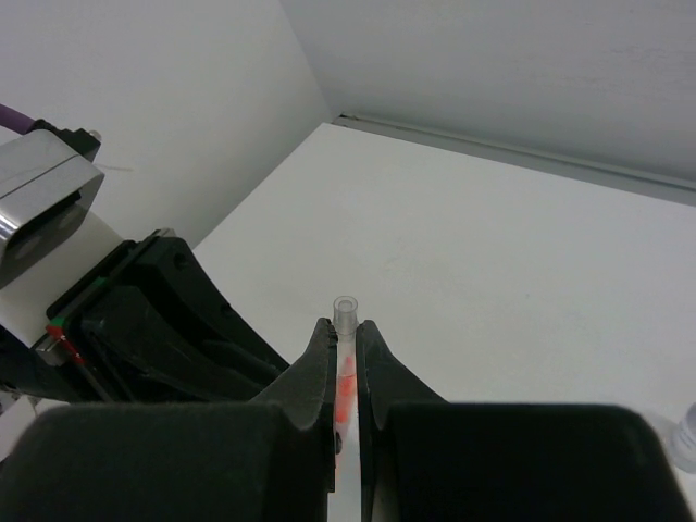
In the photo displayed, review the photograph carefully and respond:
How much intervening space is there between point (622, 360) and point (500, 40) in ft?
1.38

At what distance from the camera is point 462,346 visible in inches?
18.31

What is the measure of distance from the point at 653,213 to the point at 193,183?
2.385 feet

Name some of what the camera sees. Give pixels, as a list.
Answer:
- clear pen cap [346, 313]

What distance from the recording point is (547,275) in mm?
479

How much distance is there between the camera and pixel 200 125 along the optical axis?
0.78m

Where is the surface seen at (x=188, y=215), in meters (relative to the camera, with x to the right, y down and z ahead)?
(-0.318, -0.093, 0.825)

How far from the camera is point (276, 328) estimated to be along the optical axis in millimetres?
572

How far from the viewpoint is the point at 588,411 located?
3.4 centimetres

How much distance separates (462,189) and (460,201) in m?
0.02

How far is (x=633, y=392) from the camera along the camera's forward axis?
38.0 cm

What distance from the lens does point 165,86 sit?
0.71 metres

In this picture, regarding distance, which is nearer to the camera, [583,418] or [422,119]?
[583,418]

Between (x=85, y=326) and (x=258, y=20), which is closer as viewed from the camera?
(x=85, y=326)

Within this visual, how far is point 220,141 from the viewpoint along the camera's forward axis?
2.672 feet

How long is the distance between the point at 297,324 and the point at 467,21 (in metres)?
0.47

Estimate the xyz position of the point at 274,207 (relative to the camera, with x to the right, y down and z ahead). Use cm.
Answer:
(-13.6, -9.8, 74.1)

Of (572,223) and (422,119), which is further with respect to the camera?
(422,119)
